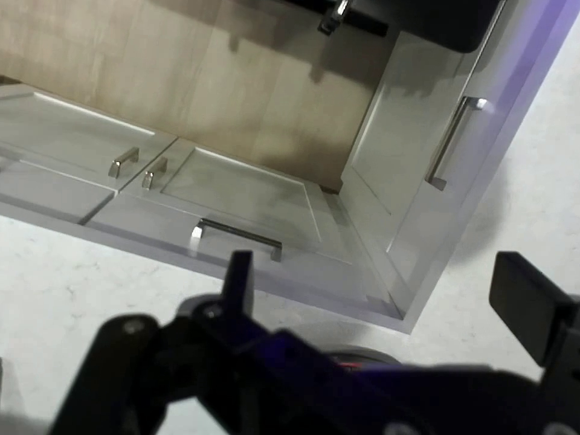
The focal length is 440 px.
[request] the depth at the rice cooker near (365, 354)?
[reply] 22.9 inches.
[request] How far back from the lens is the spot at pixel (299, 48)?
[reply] 51.5 inches.
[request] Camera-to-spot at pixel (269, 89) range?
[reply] 52.8 inches.
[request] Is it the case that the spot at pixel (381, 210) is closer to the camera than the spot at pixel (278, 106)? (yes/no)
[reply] Yes.
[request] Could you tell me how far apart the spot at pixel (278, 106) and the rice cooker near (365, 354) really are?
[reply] 37.2 inches.
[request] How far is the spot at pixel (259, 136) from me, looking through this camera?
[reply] 54.5 inches.
